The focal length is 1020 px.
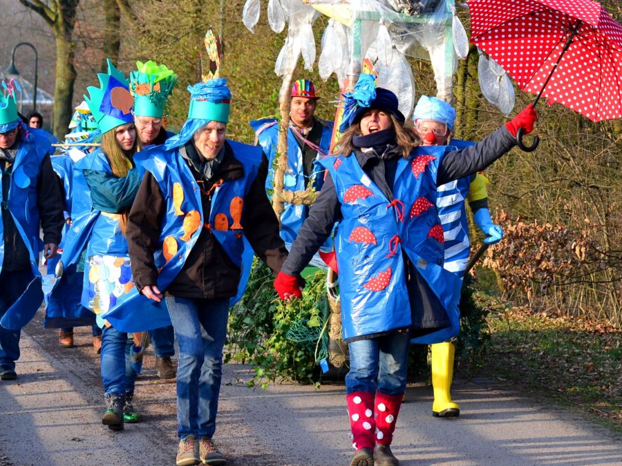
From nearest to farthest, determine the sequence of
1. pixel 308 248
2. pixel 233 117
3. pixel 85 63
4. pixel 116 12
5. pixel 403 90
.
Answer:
pixel 308 248, pixel 403 90, pixel 233 117, pixel 116 12, pixel 85 63

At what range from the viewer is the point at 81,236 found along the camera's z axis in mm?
6269

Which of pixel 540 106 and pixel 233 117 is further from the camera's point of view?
pixel 233 117

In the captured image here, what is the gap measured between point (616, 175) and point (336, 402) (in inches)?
161

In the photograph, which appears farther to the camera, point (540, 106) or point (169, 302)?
point (540, 106)

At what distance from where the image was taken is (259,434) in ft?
18.8

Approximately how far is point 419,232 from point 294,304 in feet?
6.45

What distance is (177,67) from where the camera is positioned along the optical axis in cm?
1791

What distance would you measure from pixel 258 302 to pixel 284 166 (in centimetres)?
121

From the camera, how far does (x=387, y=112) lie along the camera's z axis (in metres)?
5.03

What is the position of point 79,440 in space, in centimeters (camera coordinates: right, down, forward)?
(-126, 113, 556)

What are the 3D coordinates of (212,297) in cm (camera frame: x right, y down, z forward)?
(-48, 32, 503)

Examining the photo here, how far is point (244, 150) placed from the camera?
530 centimetres

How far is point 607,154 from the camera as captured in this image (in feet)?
30.3

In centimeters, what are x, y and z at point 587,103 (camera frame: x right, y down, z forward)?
(135, -63, 504)

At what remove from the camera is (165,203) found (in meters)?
5.09

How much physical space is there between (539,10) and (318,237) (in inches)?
63.6

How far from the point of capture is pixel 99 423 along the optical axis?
5920 mm

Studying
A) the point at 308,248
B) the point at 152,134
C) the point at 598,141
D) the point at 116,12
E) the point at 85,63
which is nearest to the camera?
the point at 308,248

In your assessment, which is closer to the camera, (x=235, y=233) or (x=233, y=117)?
(x=235, y=233)

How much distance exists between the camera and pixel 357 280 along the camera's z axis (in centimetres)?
489

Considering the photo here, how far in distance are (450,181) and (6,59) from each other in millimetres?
61431

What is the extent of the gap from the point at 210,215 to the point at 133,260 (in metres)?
0.44
